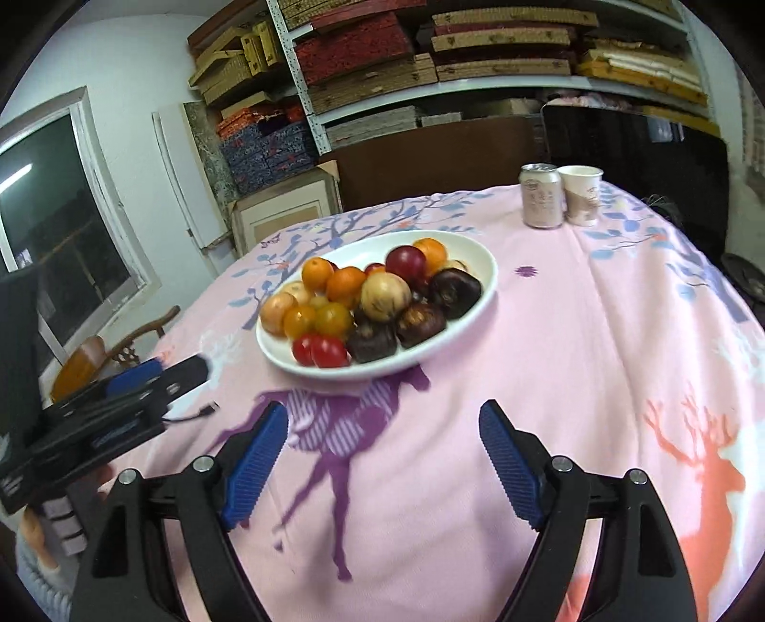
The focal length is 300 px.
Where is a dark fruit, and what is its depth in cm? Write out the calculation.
Location: (423, 320)
Edges: (396, 334), (440, 310)
Size in pixels = √((440 − 396)² + (334 − 310)²) = 50 px
Real size ≈ 4.0 cm
Depth = focal length × real size ÷ size in pixels = 300 × 4.0 ÷ 50 = 24.0 cm
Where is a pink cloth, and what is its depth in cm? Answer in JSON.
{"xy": [612, 344], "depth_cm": 19.1}
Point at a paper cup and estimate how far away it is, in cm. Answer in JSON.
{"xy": [580, 180], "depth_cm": 30.8}
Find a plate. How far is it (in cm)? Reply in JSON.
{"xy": [359, 253], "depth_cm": 39.8}
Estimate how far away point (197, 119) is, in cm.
103.8
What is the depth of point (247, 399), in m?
0.262
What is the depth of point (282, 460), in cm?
19.9
